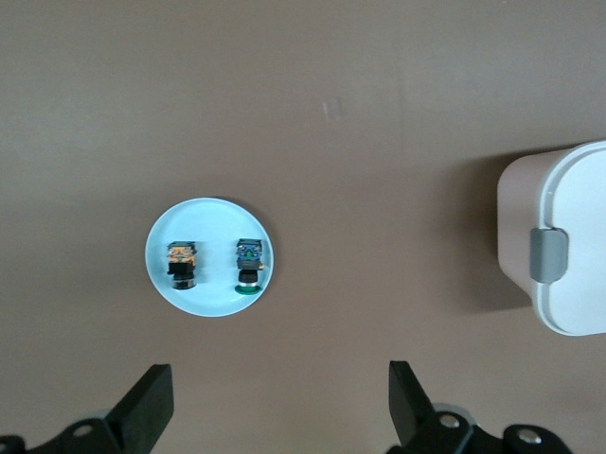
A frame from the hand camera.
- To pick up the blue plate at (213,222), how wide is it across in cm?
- 18.5 cm
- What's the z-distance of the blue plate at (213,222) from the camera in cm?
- 53.9 cm
